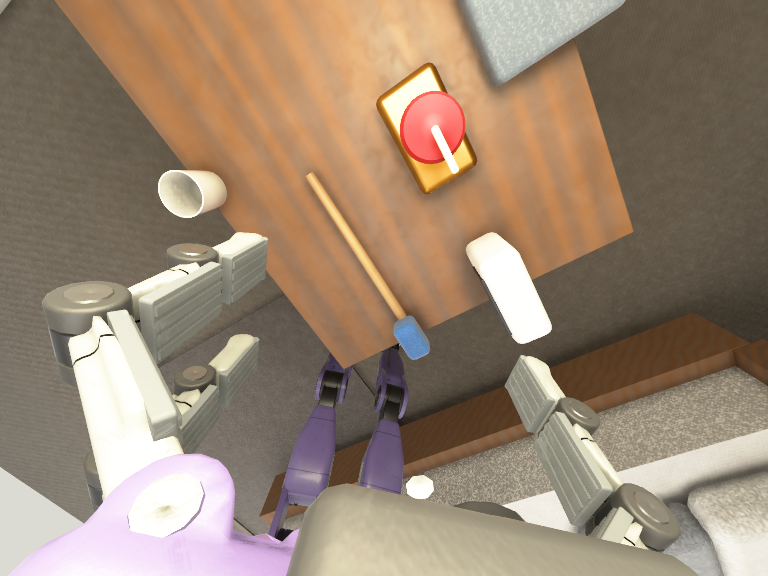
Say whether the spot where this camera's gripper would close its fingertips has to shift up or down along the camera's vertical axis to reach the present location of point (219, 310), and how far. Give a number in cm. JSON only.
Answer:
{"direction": "up", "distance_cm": 1.8}

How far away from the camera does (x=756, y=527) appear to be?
838 mm

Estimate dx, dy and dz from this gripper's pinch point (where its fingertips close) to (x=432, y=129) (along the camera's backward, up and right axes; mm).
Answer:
(-144, 180, 45)

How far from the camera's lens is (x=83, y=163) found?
120.1cm

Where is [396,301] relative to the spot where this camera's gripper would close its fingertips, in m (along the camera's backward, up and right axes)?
(-0.328, 0.005, 0.017)

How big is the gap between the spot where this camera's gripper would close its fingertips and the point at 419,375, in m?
1.431

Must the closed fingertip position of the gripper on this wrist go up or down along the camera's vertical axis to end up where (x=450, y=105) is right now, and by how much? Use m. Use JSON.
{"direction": "up", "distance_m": 0.205}

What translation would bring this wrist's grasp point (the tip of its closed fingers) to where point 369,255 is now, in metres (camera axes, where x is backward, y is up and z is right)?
(-0.312, 0.076, -0.025)

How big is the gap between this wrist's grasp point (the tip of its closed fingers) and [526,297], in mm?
270

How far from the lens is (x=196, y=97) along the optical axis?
39.3 centimetres

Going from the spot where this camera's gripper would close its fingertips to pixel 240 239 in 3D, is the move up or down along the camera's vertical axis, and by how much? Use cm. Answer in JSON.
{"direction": "up", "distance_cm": 4.5}

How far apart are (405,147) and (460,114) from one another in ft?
0.202

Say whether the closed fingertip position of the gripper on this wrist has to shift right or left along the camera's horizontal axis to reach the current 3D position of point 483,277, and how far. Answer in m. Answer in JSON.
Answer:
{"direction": "right", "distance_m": 0.116}

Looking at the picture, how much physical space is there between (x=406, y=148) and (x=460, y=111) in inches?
2.46

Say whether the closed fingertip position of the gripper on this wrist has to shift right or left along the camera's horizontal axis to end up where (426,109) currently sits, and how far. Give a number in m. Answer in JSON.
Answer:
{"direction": "right", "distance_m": 0.039}

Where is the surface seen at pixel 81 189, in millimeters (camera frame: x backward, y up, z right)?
(-1243, 404, -1240)

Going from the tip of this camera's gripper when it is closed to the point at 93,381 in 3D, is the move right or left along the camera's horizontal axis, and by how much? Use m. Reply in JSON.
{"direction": "left", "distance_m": 0.057}

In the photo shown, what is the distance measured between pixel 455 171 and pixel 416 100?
0.259ft

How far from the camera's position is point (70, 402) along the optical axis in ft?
5.706

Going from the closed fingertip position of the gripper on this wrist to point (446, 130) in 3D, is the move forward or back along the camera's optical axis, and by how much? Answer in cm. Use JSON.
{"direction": "forward", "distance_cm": 15.1}
